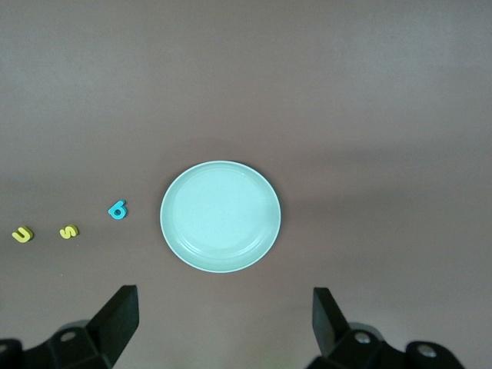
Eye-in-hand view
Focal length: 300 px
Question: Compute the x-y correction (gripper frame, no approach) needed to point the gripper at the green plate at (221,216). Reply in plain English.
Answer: The alignment correction needed for the green plate at (221,216) in the tool frame is 3.2 cm left and 3.3 cm down.

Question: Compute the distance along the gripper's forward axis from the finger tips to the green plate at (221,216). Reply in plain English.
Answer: Measured along the approach axis, the fingertips are short of the green plate at (221,216) by 34.6 cm.

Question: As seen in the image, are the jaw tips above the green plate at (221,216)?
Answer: No.

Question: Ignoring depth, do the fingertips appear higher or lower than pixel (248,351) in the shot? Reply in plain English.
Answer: In the shot, the fingertips appear higher than pixel (248,351).

